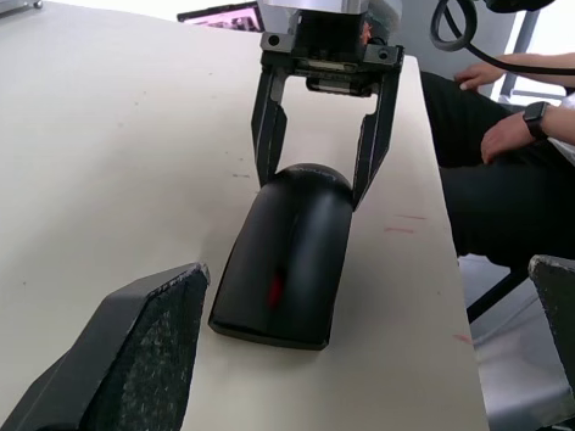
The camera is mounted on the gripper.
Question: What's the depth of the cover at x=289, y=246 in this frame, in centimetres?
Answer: 23.6

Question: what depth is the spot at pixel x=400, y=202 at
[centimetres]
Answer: 34.5

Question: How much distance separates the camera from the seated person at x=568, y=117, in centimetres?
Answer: 84.5

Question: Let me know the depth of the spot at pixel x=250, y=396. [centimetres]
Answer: 20.2

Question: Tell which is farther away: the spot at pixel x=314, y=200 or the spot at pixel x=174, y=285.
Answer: spot at pixel x=314, y=200

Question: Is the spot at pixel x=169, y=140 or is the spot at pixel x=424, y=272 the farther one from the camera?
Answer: spot at pixel x=169, y=140

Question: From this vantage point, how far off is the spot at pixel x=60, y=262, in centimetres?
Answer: 26.6

